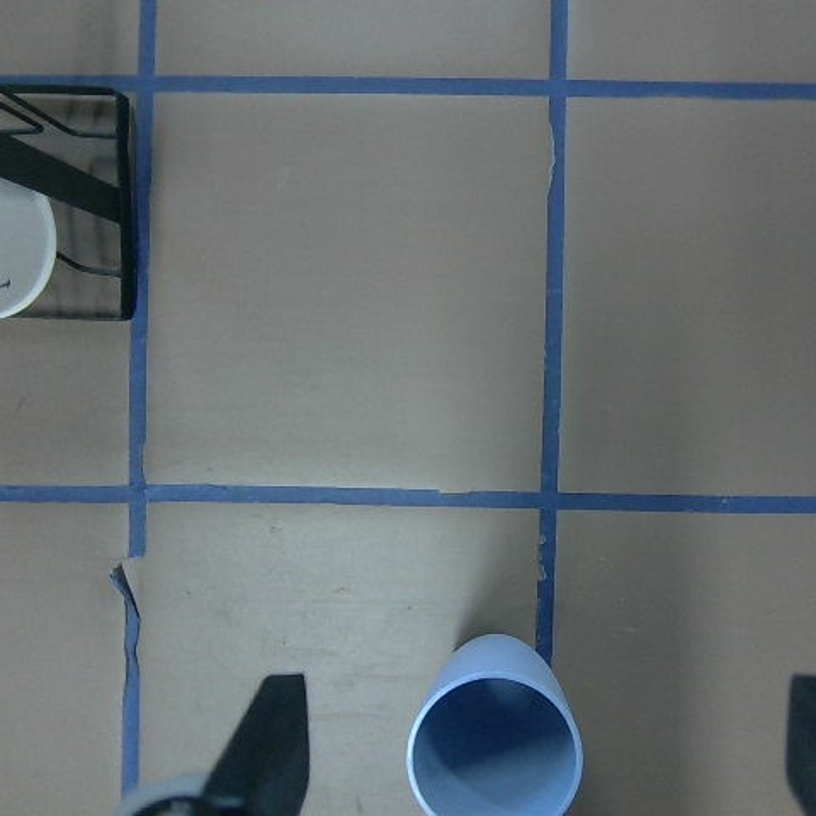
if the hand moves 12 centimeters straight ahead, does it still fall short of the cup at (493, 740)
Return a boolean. True
